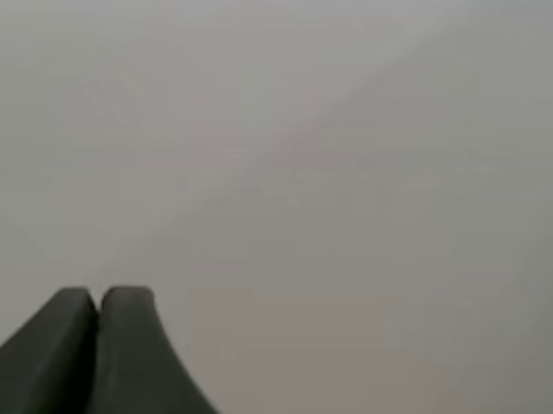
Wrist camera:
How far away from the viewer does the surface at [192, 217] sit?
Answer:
22.0 inches.
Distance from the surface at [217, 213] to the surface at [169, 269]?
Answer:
2.2 inches.
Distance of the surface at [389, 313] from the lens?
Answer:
24.2 inches.
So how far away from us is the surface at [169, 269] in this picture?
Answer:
22.6 inches.
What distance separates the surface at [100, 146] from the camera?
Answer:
20.7 inches.
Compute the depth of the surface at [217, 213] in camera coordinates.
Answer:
22.0 inches.
